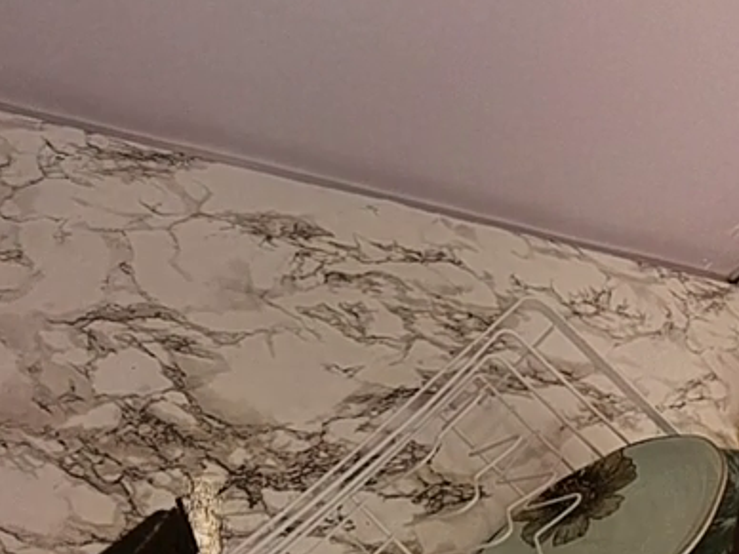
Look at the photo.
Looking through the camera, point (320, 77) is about 58.0 cm away.
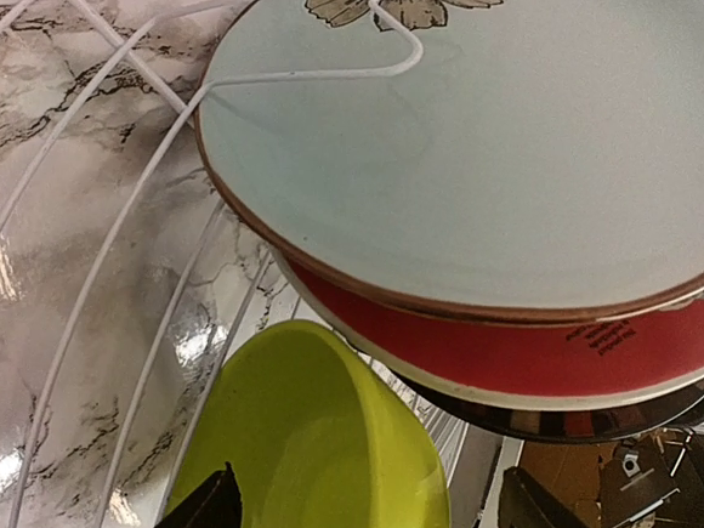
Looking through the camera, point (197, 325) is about 15.6 cm away.
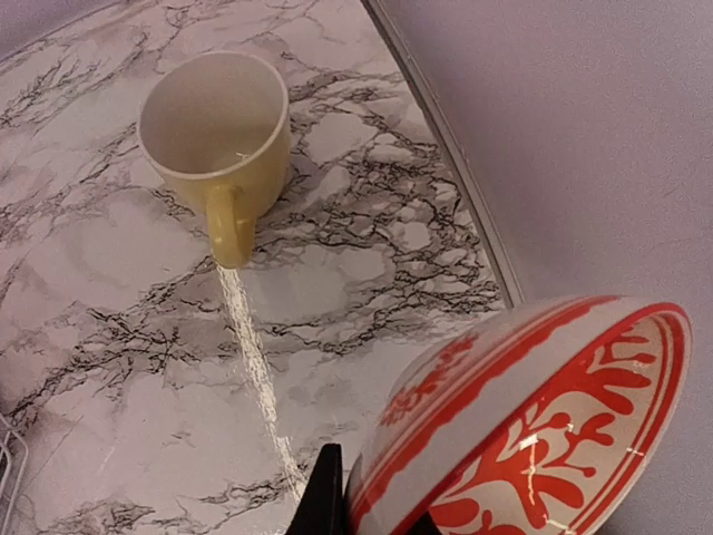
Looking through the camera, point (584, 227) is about 22.1 cm away.
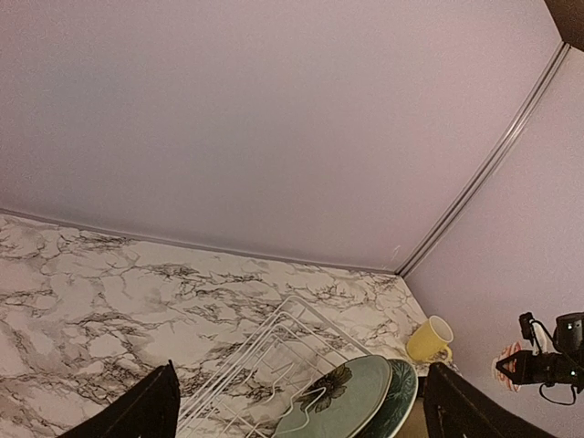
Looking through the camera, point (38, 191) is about 44.1 cm away.
